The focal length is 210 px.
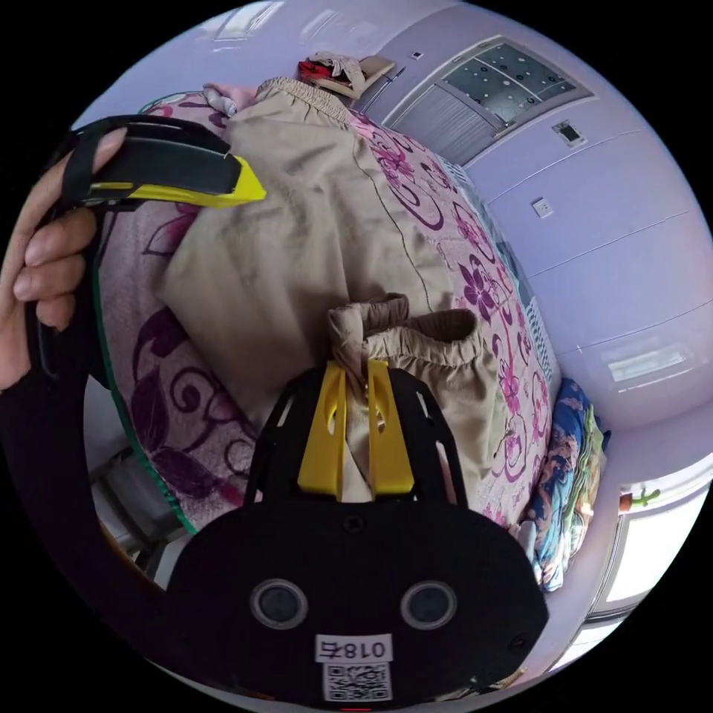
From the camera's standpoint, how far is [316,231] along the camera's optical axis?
173mm

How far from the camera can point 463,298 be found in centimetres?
34.6

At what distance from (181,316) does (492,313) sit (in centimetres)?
52.1

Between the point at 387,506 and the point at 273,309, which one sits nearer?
the point at 387,506

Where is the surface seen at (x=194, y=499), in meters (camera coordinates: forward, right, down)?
(0.096, -0.110, 0.091)

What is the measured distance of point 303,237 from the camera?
0.547 feet

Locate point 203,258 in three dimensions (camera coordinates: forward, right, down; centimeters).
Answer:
(12.2, -11.8, -8.0)

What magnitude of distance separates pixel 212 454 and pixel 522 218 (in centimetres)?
143.5

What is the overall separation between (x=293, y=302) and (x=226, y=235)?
0.08 metres

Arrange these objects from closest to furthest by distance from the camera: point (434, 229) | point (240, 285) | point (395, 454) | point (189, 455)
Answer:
point (395, 454) < point (189, 455) < point (240, 285) < point (434, 229)

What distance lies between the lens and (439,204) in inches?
15.97

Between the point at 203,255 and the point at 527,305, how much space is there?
1.05 meters

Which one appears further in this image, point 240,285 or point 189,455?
point 240,285

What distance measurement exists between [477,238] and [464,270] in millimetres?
247

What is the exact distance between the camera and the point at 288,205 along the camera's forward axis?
0.17 m

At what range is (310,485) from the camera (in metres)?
0.06

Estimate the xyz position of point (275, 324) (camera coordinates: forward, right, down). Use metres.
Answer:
(0.147, -0.061, -0.029)

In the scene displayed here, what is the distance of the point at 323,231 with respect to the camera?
177 mm

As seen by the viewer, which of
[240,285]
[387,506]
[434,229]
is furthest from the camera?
[434,229]

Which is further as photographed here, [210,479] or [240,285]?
[240,285]

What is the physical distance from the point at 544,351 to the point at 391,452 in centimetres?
111.2

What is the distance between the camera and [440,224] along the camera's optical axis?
37.3cm

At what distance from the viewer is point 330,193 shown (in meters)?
0.19
